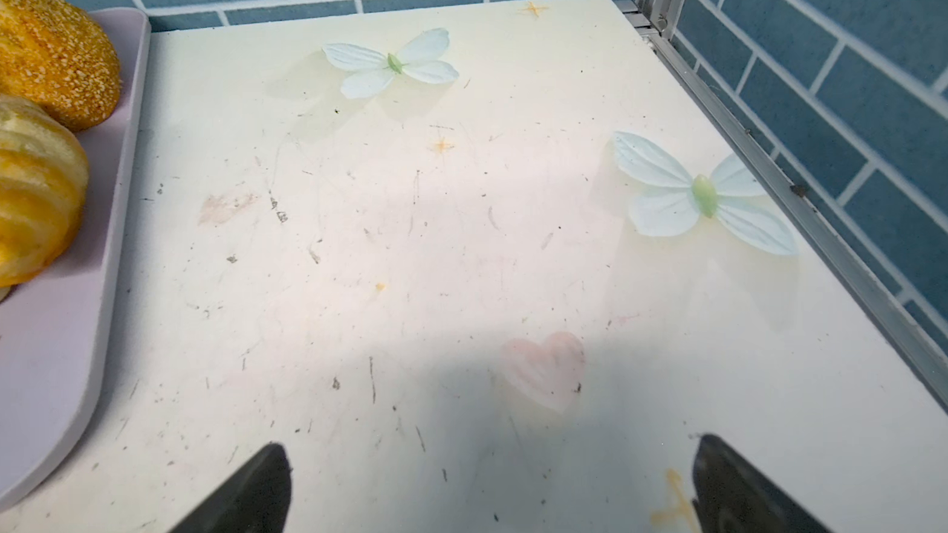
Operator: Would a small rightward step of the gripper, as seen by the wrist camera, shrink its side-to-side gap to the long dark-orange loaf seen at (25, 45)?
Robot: No.
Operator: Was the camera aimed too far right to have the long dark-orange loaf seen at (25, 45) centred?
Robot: Yes.
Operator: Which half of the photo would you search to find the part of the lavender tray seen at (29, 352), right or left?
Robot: Left.
